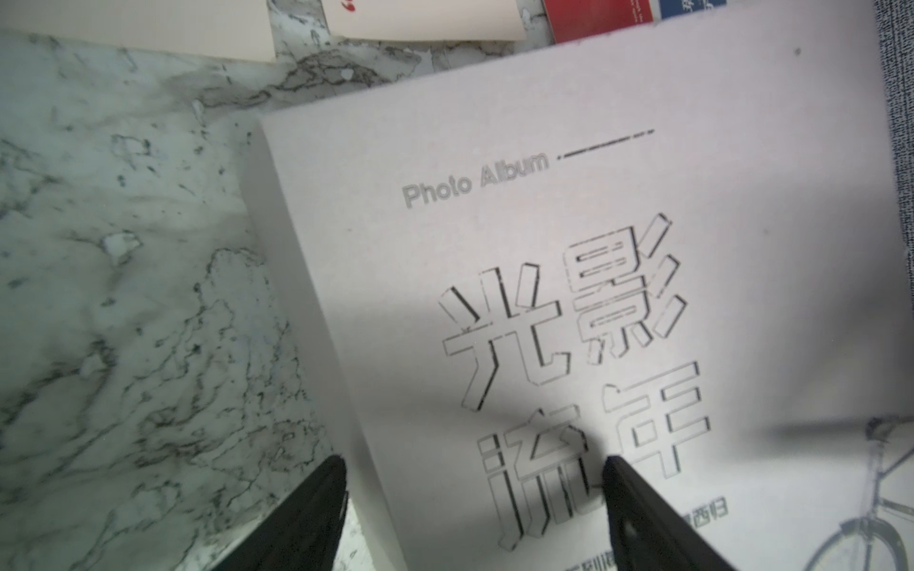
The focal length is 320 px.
(1) What's the planar correction from the current tool axis to the cover at (493, 198), in cm?
Solution: 1 centimeter right and 7 centimeters up
(2) Tell me the along-axis distance from the gripper's tips to the cover at (493, 198). (Unit: cm)
Solution: 2 centimeters
